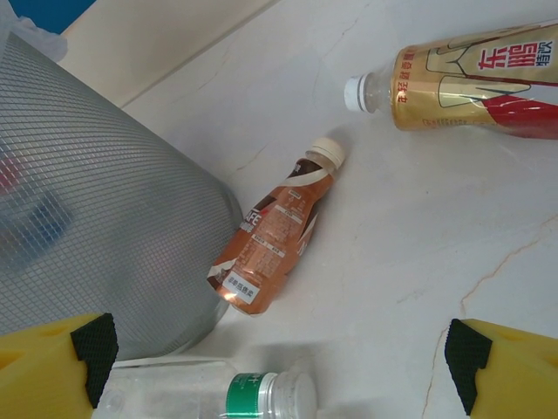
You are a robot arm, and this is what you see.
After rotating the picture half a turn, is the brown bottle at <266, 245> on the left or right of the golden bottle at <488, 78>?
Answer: Right.
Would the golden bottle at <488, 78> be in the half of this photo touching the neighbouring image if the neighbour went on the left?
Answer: No.
